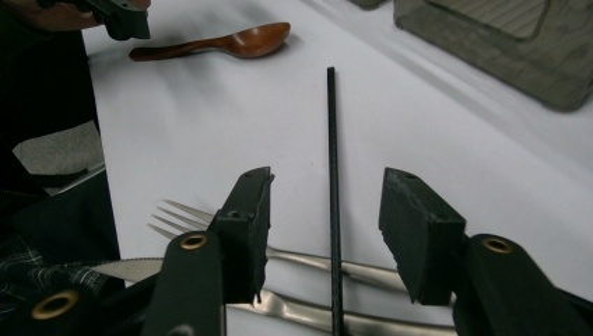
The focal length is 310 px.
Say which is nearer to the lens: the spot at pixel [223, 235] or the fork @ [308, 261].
the spot at pixel [223, 235]
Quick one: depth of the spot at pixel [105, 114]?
282 mm
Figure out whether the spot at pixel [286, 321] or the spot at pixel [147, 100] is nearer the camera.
the spot at pixel [286, 321]
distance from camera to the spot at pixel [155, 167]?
225 mm
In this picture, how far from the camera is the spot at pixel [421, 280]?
73 mm
